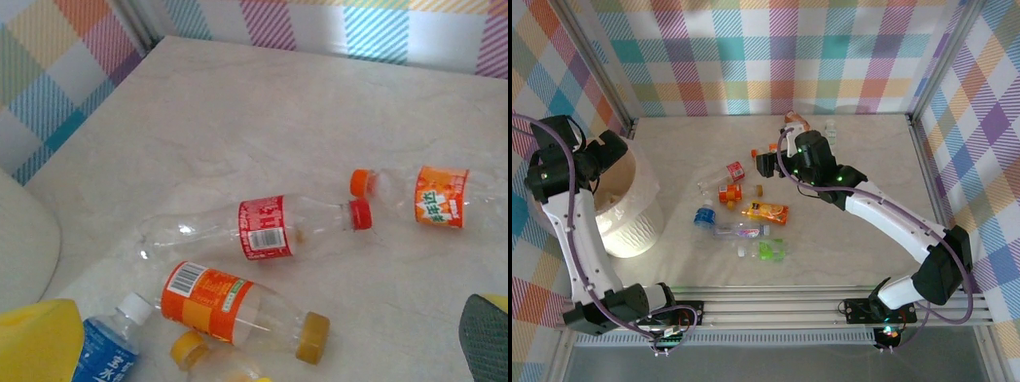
to reach the blue-labelled bottle near (104, 356) the gripper should move how much each direction in its frame
A: left: 14 cm, then down: 22 cm, then forward: 16 cm B: right: 14 cm, then down: 22 cm, then forward: 16 cm C: left: 14 cm, then up: 22 cm, then forward: 16 cm D: right: 14 cm, then up: 22 cm, then forward: 16 cm
A
if the hand moves 50 cm straight ahead, does it still fall short of the red-labelled bottle near (265, 227)
A: Yes B: No
B
